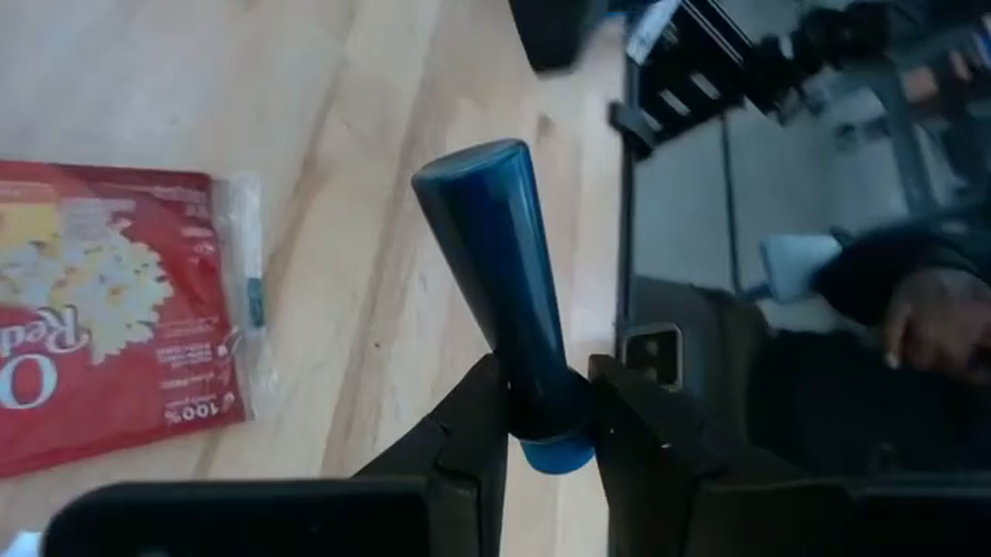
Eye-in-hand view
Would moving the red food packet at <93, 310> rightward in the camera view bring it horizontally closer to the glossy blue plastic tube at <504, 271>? yes
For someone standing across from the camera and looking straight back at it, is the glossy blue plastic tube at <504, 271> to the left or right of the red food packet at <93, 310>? left
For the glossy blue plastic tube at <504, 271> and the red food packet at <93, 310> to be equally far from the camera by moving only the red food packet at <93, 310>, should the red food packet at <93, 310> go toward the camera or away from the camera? toward the camera
